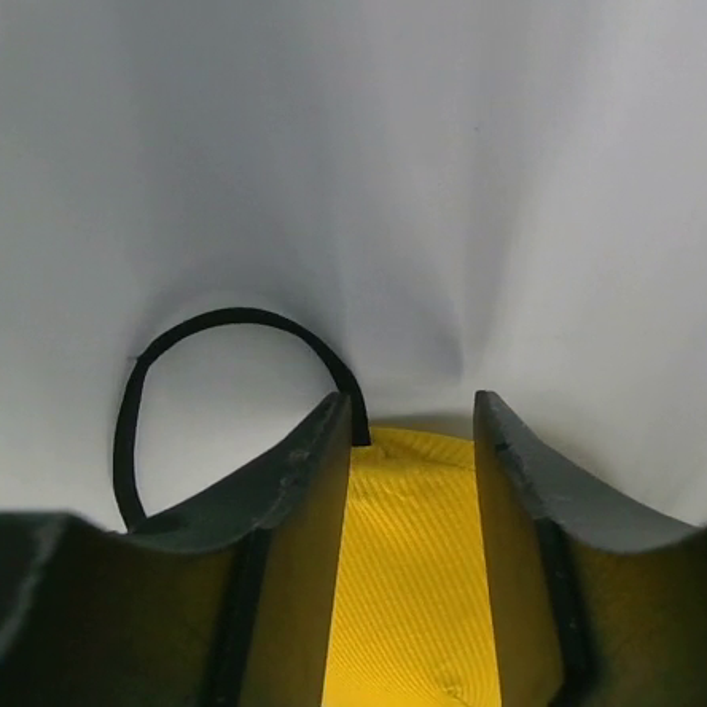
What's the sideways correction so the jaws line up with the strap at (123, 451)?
left: 2.6 inches
